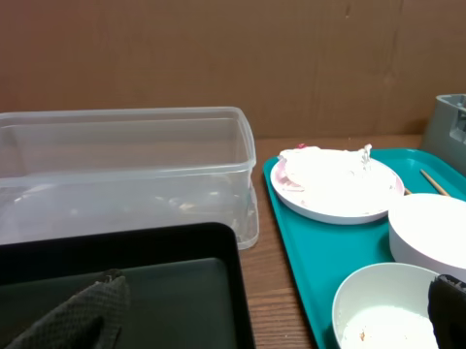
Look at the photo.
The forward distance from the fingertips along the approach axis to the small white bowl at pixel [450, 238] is 216 millimetres.
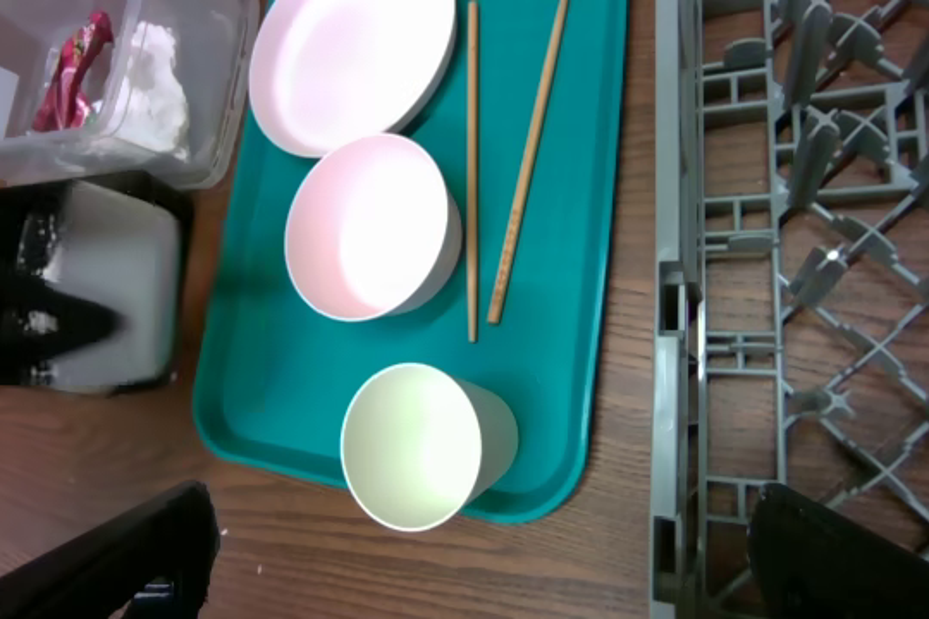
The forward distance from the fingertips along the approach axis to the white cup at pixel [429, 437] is 158 millimetres.
